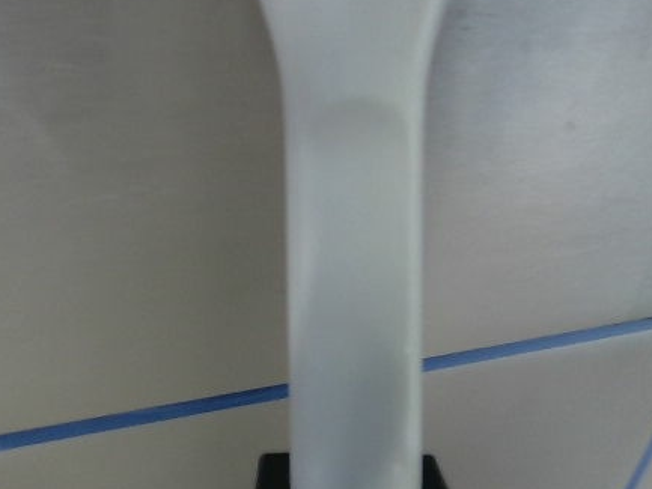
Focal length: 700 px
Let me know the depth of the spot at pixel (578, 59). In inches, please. 11.3
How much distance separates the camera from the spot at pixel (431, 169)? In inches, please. 11.7
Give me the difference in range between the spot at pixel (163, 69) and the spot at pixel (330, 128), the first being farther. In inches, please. 4.8
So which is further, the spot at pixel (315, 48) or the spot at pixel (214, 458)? spot at pixel (214, 458)
